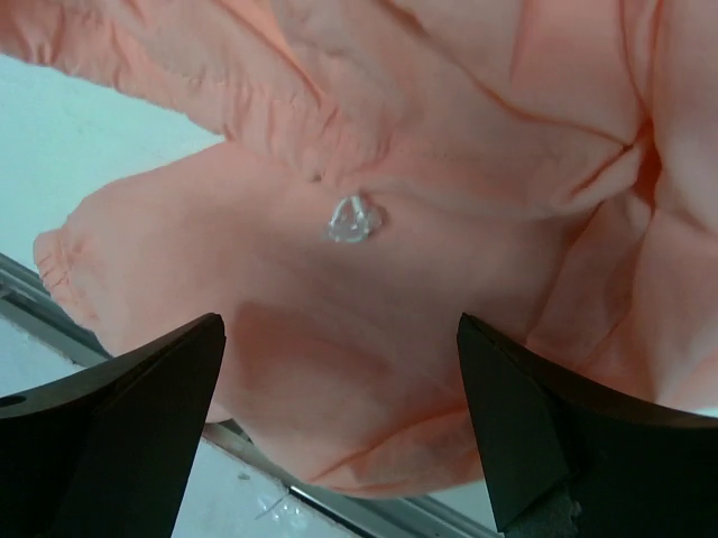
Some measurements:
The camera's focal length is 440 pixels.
**Question:** Can you estimate how far the spot at pixel [194, 427] is from the rail at [370, 510]? No need to be exact.
**Answer:** about 134 mm

**Question:** What's the as-the-crow-flies distance from the spot at pixel [247, 420] to the spot at pixel [560, 197]? No need to be exact.
**Answer:** about 142 mm

**Question:** Of the spot at pixel [375, 519] and the spot at pixel [498, 395], which one is farther from the camera?
**Answer:** the spot at pixel [375, 519]

